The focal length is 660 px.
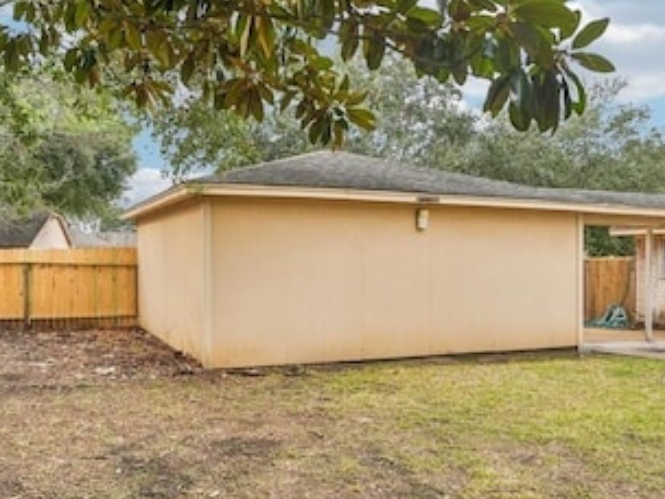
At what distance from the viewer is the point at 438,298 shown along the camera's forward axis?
977 cm

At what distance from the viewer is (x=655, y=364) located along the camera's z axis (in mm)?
9585

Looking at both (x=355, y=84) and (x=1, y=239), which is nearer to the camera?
(x=355, y=84)

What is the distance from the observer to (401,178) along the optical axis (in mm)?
10150

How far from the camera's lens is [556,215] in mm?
10701

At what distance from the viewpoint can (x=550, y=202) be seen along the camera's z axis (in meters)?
10.2

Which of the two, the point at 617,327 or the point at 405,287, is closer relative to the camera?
the point at 405,287

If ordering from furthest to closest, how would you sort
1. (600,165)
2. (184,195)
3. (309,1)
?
(600,165), (184,195), (309,1)

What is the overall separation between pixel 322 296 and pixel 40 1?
6.31m

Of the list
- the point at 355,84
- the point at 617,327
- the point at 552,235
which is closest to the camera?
the point at 552,235

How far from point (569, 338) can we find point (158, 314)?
6.81 metres

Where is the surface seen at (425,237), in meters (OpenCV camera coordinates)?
(1.32, -0.16, 9.68)

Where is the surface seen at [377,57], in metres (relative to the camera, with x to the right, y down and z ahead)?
(0.12, -0.53, 1.88)

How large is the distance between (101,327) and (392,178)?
6.67m

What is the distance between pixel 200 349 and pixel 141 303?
4891 millimetres

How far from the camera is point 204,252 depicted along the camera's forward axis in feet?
27.3

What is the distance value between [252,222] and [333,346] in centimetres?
207

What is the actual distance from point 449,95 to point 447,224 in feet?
48.2

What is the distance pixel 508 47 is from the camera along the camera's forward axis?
5.01ft

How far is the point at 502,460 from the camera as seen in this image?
4.86m

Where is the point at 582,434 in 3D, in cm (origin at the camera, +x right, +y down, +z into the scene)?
(208, 155, 563)

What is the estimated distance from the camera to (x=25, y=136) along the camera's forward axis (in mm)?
6089

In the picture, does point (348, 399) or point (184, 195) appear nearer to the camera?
point (348, 399)
